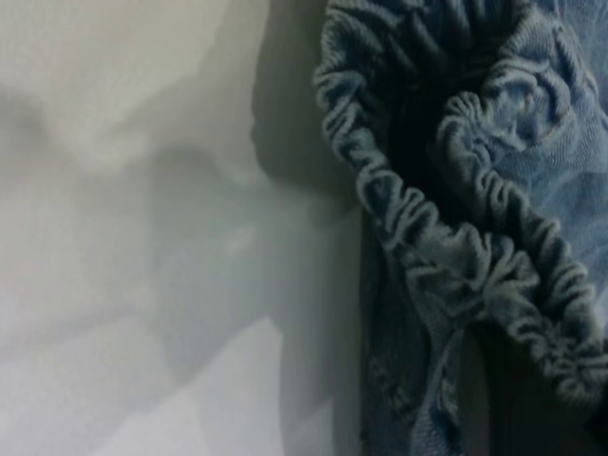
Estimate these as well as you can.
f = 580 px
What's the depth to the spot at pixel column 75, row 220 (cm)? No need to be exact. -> Approximately 11cm.
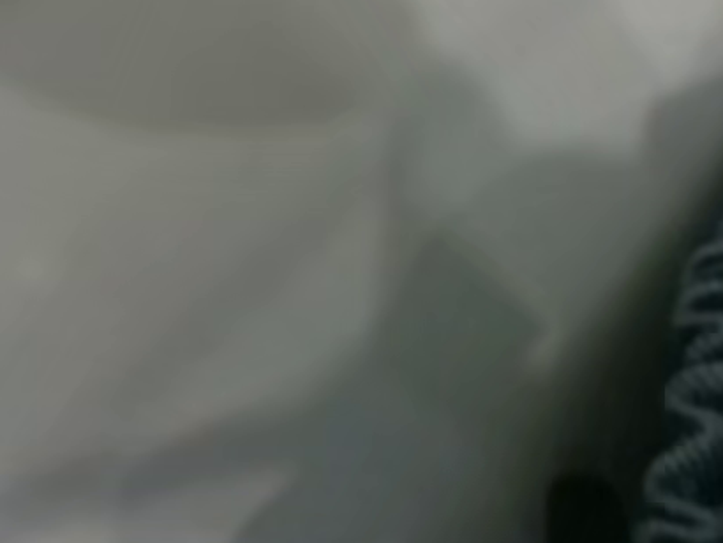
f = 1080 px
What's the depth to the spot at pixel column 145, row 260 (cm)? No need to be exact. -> Approximately 8cm.
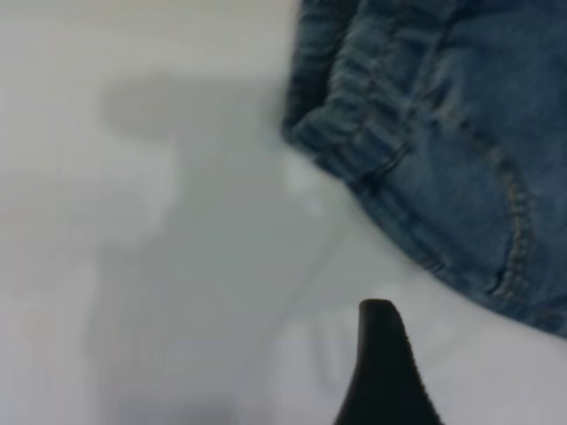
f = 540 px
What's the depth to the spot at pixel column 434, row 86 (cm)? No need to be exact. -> Approximately 25cm.
